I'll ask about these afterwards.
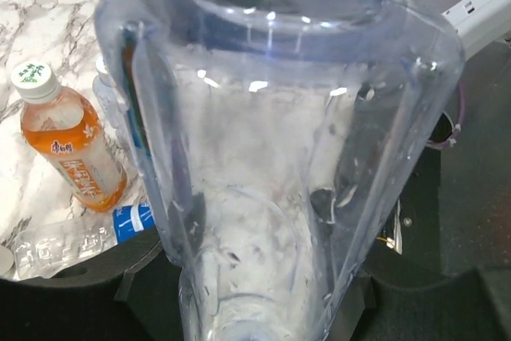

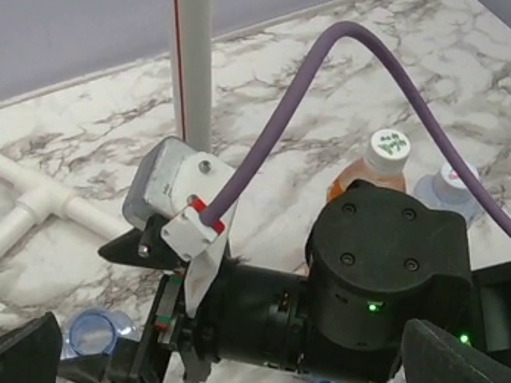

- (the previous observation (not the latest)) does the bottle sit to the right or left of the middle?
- left
